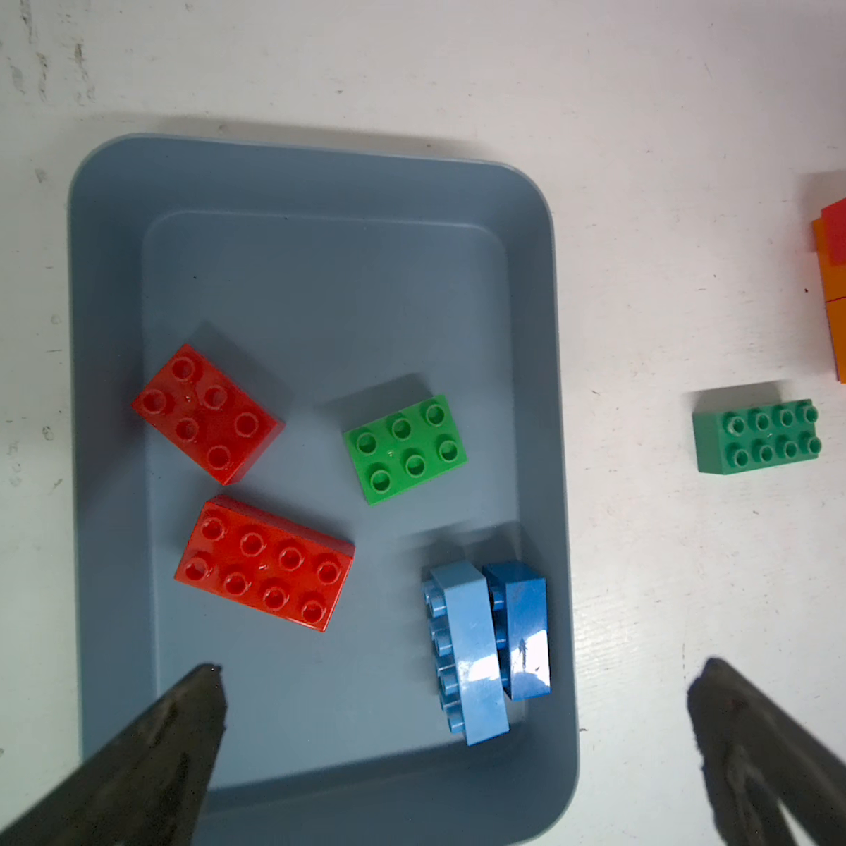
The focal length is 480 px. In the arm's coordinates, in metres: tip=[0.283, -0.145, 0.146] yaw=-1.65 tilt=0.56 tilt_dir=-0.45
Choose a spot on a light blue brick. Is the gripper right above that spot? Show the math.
Light blue brick: pixel (453, 589)
Going straight down, the gripper lands at: (400, 544)
Gap right in the picture: about 0.020 m
Gap up in the picture: about -0.012 m
Picture right, in the arm's axes = (cos(yaw), sin(yaw)) = (cos(-1.65), sin(-1.65)) = (-0.079, -0.997)
Picture up, in the arm's axes = (-sin(yaw), cos(yaw)) = (0.997, -0.079)
Move = gap right * picture right + gap up * picture up = 0.020 * (-0.079, -0.997) + (-0.012) * (0.997, -0.079) = (-0.014, -0.019) m
Target = tip + move = (0.283, -0.145) + (-0.014, -0.019) = (0.269, -0.164) m
Length of the move = sqrt((-0.014)^2 + (-0.019)^2) = 0.024 m
Lined up (within 0.02 m)? 0.024 >= 0.02, so no
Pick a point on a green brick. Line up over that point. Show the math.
Green brick: pixel (407, 448)
Going straight down, the gripper lands at: (400, 544)
Gap right in the picture: about 0.002 m
Gap up in the picture: about 0.043 m
Picture right, in the arm's axes = (cos(yaw), sin(yaw)) = (cos(-1.65), sin(-1.65)) = (-0.079, -0.997)
Picture up, in the arm's axes = (-sin(yaw), cos(yaw)) = (0.997, -0.079)
Move = gap right * picture right + gap up * picture up = 0.002 * (-0.079, -0.997) + 0.043 * (0.997, -0.079) = (0.043, -0.005) m
Target = tip + move = (0.283, -0.145) + (0.043, -0.005) = (0.326, -0.150) m
Length of the move = sqrt(0.043^2 + (-0.005)^2) = 0.043 m
Lined up to begin with (within 0.02 m)? 0.043 >= 0.02, so no
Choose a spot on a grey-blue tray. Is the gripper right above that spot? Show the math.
Grey-blue tray: pixel (354, 277)
Going straight down, the gripper lands at: (400, 544)
Gap right in the picture: about -0.022 m
Gap up in the picture: about 0.120 m
Picture right, in the arm's axes = (cos(yaw), sin(yaw)) = (cos(-1.65), sin(-1.65)) = (-0.079, -0.997)
Picture up, in the arm's axes = (-sin(yaw), cos(yaw)) = (0.997, -0.079)
Move = gap right * picture right + gap up * picture up = -0.022 * (-0.079, -0.997) + 0.120 * (0.997, -0.079) = (0.121, 0.012) m
Target = tip + move = (0.283, -0.145) + (0.121, 0.012) = (0.404, -0.133) m
Length of the move = sqrt(0.121^2 + 0.012^2) = 0.122 m
Lined up (within 0.02 m)? 0.122 >= 0.02, so no
